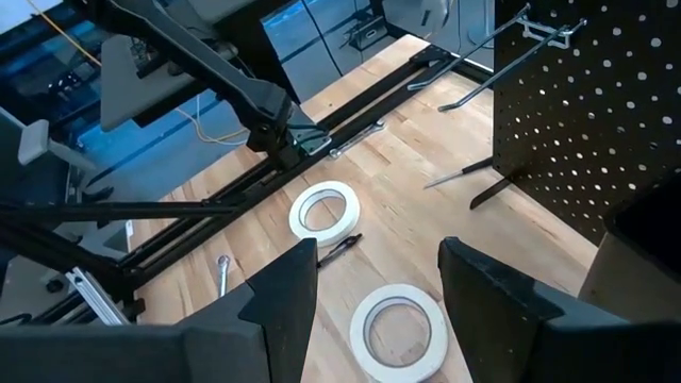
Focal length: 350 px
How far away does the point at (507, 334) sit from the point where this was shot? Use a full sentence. By my estimate, the point at (507, 334) is 6.8 cm from the camera.
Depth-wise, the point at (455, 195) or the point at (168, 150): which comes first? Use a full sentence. Between the point at (455, 195) and the point at (168, 150), the lens is nearest to the point at (455, 195).
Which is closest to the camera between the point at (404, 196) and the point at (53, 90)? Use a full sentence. Looking at the point at (404, 196) and the point at (53, 90), what sits nearer the lens is the point at (404, 196).
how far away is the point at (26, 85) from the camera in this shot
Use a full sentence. Looking through the camera, the point at (26, 85) is about 244.5 cm away.
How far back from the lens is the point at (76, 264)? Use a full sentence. The distance from the camera to the point at (76, 264) comes out to 51.8 cm.
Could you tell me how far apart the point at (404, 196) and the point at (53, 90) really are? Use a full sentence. Between the point at (404, 196) and the point at (53, 90), the distance is 313.8 cm.
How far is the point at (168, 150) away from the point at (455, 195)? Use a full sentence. Going straight from the point at (168, 150) to the point at (455, 195) covers 241.7 cm.
